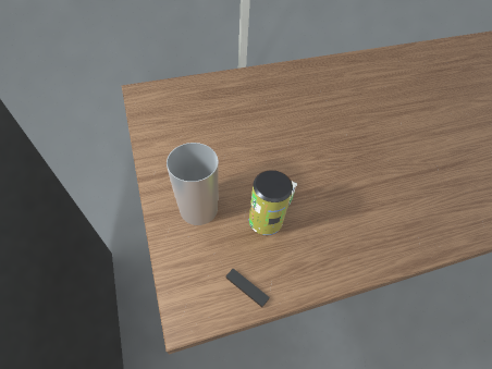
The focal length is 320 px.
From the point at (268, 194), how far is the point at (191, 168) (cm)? 16.3
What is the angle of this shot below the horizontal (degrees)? 53
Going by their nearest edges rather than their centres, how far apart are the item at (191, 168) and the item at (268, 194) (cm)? 6.1
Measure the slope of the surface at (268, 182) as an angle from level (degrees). 0
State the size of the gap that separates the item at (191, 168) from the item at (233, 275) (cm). 10.7
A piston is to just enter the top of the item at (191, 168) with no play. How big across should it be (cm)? 8.0
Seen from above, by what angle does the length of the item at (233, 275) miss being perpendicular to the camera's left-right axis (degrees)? 55
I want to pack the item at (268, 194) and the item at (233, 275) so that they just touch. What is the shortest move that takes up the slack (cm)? 8.6
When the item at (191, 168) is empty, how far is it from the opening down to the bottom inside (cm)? 13.8
